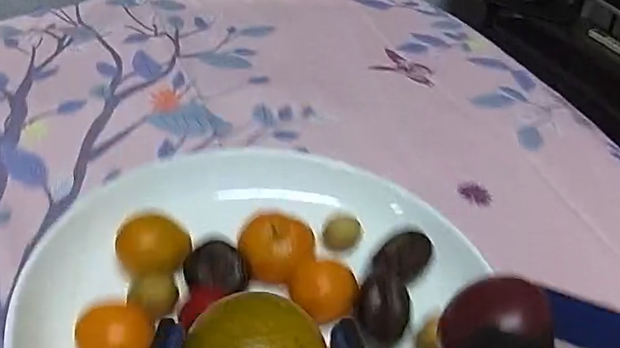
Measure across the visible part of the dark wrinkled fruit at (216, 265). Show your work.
Actual size ≈ 3.3 cm
Opposite edges: (185, 260), (248, 270)
Apparent size = √((248 - 185)² + (270 - 260)²) = 64 px
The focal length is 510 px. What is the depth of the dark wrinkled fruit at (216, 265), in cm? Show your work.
Distance from the camera = focal length · actual size / apparent size = 510 · 3.3 / 64 = 26.3 cm
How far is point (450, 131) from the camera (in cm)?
42.6
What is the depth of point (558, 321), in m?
0.16
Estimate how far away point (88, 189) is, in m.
0.33
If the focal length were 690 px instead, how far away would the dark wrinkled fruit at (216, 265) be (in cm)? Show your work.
Distance from the camera = focal length · actual size / apparent size = 690 · 3.3 / 64 = 35.6 cm
